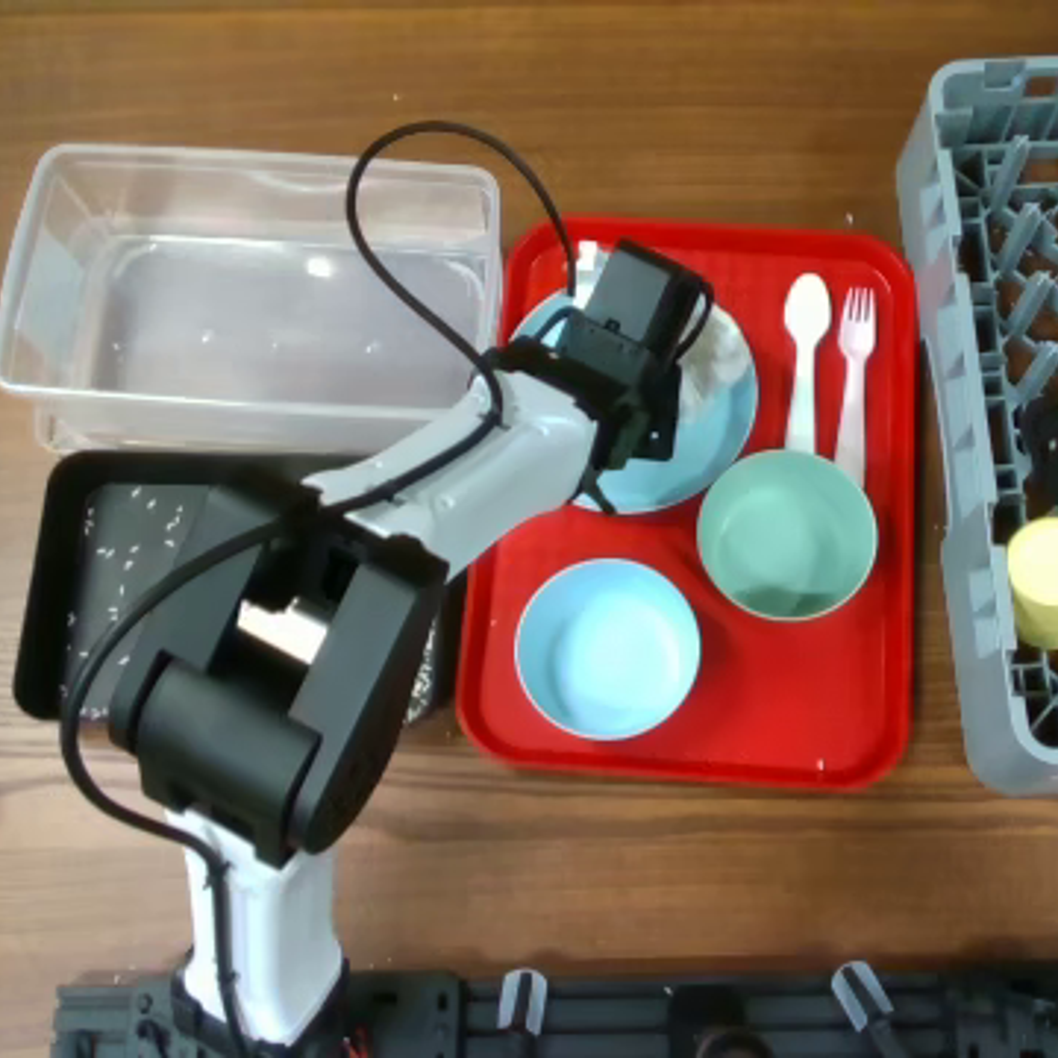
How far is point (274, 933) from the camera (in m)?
0.586
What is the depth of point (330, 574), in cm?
51.6
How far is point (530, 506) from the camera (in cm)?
63.5
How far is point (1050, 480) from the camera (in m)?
0.606
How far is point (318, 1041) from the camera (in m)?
0.688
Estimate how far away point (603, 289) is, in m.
0.724
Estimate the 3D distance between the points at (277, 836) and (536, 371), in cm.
26.5
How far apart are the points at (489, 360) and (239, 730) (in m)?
0.245
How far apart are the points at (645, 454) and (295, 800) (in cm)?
41.5
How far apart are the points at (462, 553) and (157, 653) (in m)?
0.133
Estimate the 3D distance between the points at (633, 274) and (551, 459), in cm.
14.5
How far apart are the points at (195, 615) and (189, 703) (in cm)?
3.2
